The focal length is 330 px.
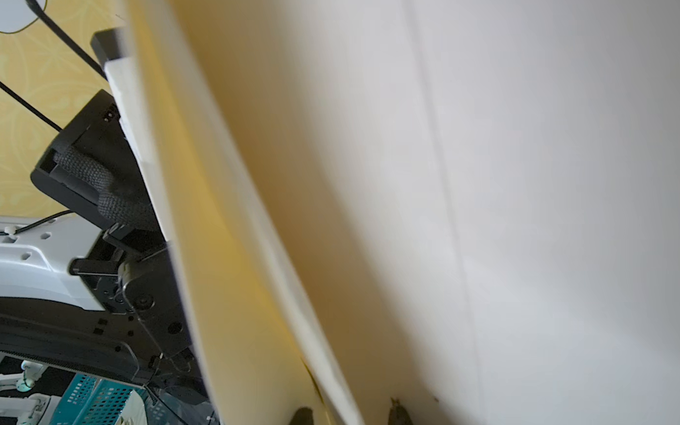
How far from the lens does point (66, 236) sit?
0.241 m

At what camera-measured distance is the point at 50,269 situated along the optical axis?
23.9cm

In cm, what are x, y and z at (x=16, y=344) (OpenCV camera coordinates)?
(-32.9, 12.6, 33.1)

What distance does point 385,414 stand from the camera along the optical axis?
95 mm

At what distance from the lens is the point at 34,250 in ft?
0.795

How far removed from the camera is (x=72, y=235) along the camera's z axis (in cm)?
24.0

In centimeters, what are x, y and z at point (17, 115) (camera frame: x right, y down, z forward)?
(-48.4, -13.4, 51.3)

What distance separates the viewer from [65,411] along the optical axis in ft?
2.819

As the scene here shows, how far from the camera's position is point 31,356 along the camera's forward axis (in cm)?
34.5

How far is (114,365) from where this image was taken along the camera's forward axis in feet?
1.165

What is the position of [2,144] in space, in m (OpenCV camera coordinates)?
(-0.510, -0.094, 0.513)

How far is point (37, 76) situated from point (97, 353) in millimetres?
414

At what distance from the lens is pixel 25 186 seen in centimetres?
53.6

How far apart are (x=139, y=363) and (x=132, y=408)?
48.8cm

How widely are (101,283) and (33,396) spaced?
45.71 inches

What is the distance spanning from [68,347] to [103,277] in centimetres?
18.5
